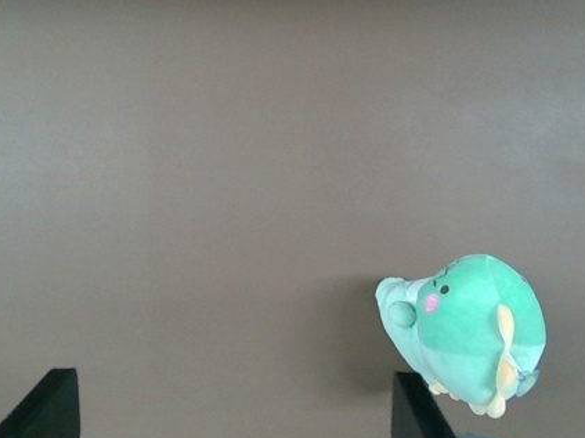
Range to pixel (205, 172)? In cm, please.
Approx. 59.3 cm

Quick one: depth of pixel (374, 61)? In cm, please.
Approx. 60.3 cm

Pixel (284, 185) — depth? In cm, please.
Approx. 59.9 cm

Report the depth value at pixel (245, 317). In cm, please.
Approx. 59.8 cm

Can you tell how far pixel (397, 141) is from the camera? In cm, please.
Approx. 60.6 cm

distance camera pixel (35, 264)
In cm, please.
Approx. 58.3 cm

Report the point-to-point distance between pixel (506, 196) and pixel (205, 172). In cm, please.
Approx. 34.2 cm

